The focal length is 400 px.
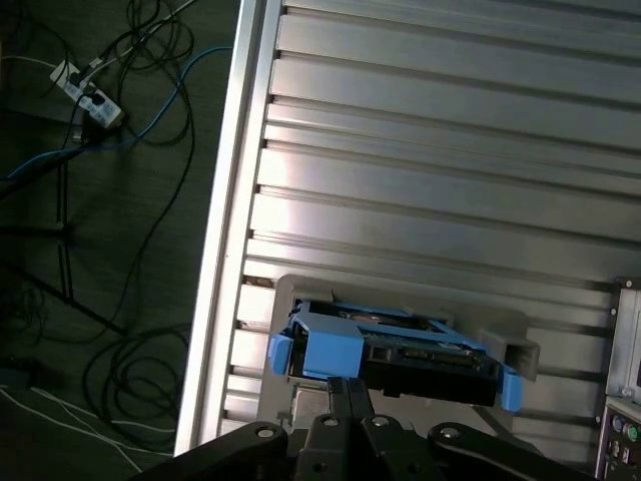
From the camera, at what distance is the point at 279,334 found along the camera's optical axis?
0.19m

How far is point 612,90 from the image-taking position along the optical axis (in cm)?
34.5

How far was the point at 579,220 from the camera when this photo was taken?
344 mm

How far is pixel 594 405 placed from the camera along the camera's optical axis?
343 mm

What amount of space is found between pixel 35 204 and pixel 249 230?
114.7cm

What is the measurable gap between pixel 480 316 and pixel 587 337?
0.10 metres

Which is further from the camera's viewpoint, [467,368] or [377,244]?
[377,244]

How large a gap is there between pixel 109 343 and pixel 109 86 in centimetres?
77.7

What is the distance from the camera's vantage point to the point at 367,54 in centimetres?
34.6

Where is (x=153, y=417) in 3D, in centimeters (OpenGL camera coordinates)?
(-51.0, -52.5, -120.1)

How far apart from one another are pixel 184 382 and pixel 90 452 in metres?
1.17

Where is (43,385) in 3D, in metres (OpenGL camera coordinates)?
(-0.849, -0.428, -1.200)

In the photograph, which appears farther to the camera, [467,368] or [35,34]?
[35,34]

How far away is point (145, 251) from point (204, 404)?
37.32 inches

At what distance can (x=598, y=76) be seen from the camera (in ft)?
1.13

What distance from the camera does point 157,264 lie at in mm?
1187

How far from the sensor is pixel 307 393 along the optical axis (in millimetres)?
322

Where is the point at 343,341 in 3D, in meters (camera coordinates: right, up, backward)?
(0.011, -0.045, -0.185)

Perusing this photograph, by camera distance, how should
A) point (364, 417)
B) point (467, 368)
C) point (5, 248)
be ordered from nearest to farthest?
point (364, 417) → point (467, 368) → point (5, 248)

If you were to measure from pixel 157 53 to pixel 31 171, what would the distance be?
0.50 meters

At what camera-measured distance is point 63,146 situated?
111.7cm

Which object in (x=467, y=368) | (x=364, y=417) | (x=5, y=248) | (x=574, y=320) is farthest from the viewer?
(x=5, y=248)

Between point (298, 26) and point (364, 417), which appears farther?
point (298, 26)
